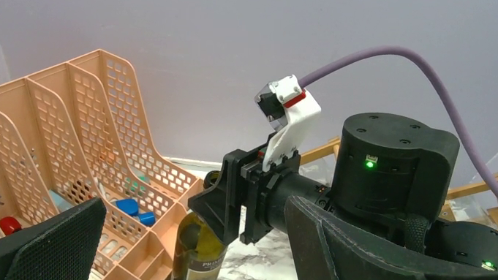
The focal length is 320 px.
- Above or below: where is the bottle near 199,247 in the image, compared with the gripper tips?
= below
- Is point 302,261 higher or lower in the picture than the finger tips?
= lower
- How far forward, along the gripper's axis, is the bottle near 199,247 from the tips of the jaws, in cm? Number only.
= 10.1
